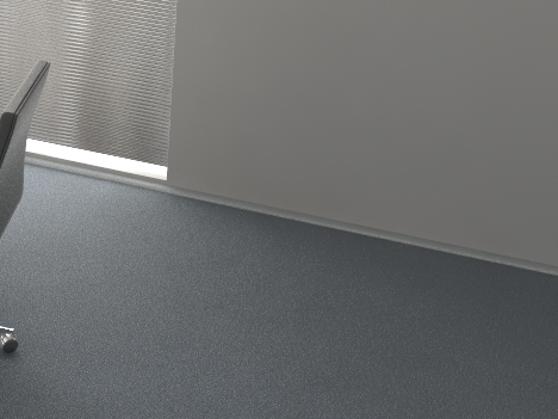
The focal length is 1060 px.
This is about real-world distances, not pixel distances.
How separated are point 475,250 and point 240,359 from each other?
4.58ft

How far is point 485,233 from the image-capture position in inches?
189

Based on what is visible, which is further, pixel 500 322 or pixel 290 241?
pixel 290 241

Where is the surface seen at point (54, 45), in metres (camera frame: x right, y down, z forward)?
(-1.09, -0.79, 5.03)

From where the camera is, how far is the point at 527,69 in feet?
14.5

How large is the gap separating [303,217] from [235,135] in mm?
501

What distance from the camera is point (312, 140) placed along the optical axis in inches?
190

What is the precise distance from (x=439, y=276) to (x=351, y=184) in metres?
0.58

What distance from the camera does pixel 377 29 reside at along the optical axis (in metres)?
4.52

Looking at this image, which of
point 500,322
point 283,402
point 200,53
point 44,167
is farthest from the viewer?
point 44,167

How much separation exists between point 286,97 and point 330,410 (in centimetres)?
156

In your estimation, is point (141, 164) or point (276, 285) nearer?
point (276, 285)

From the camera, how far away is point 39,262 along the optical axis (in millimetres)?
4448

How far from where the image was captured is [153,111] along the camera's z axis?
5051 millimetres

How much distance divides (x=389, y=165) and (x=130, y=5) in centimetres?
140

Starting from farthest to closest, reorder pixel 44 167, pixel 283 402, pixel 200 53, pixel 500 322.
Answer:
pixel 44 167 → pixel 200 53 → pixel 500 322 → pixel 283 402

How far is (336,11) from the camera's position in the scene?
4526mm

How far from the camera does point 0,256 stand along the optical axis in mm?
4460

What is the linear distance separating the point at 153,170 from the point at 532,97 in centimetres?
186

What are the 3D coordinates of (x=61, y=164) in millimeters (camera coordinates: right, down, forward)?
(-1082, -225, 5216)

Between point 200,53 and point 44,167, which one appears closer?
point 200,53

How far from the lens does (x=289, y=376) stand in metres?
3.93

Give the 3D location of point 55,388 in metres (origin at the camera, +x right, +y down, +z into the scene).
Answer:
(-0.78, 0.62, 3.73)
